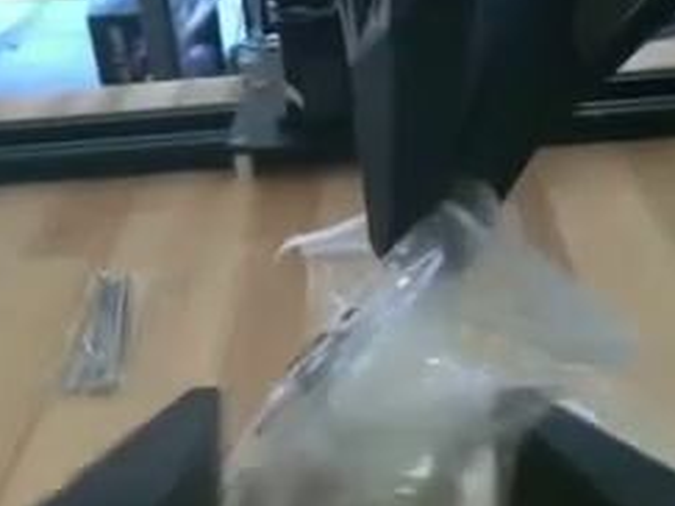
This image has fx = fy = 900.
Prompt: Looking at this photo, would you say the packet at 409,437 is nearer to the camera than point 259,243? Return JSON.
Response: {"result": true}

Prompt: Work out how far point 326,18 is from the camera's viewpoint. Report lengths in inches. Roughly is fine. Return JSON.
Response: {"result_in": 22}

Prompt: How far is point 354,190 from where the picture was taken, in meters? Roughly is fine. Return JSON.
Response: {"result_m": 0.55}

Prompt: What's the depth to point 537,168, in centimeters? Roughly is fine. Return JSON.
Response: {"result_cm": 55}

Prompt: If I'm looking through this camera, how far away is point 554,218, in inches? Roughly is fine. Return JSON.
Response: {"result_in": 20}

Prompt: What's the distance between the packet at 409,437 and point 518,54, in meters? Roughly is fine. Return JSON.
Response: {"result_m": 0.05}

